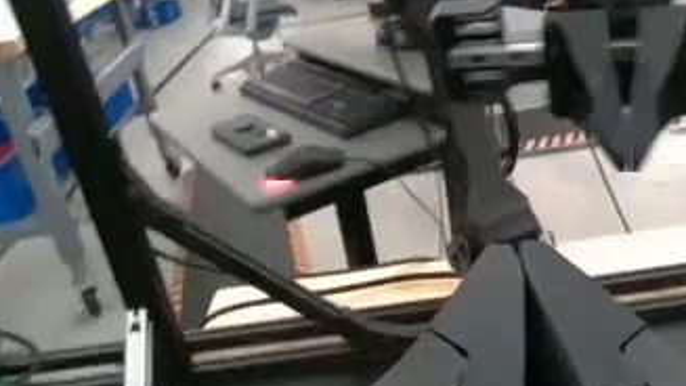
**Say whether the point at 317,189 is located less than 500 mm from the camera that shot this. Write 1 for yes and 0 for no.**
0

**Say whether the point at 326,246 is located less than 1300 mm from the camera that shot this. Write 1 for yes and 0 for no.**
0

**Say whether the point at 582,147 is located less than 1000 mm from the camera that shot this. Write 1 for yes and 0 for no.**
0

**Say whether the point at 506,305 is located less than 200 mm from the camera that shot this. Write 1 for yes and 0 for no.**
1

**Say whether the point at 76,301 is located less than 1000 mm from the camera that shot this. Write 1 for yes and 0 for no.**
0

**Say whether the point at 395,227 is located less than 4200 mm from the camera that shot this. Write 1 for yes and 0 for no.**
1

